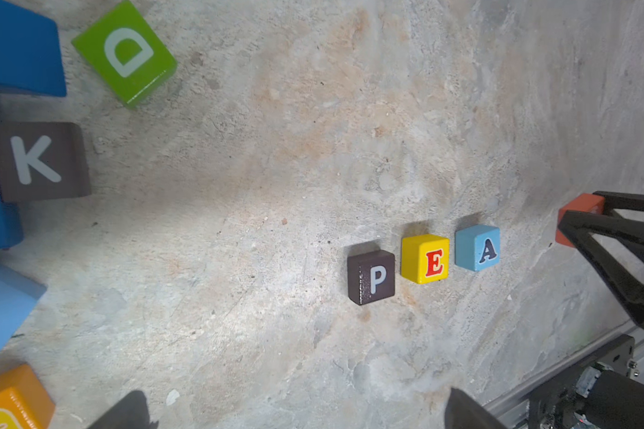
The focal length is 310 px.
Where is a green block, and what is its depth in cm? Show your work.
Pixel: (119, 44)
Opposite edges: (100, 74), (154, 32)
Apparent size = sqrt((154 - 100)^2 + (74 - 32)^2) = 68 px
Real size ≈ 2.8 cm
Depth = focal length * real size / apparent size = 310 * 2.8 / 68 = 12.8 cm
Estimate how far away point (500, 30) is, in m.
0.237
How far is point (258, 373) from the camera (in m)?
0.199
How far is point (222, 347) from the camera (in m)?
0.186
